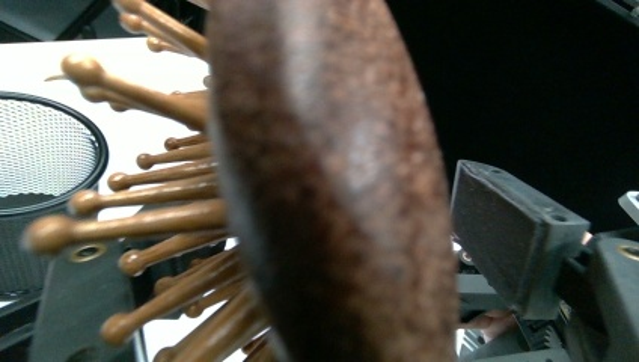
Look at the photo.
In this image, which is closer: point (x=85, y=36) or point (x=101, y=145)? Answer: point (x=101, y=145)
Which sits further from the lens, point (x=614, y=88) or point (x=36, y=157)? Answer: point (x=614, y=88)
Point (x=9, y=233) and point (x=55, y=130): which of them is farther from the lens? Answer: point (x=55, y=130)
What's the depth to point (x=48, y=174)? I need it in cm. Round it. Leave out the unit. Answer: 23
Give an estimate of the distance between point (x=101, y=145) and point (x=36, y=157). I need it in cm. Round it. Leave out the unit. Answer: 7
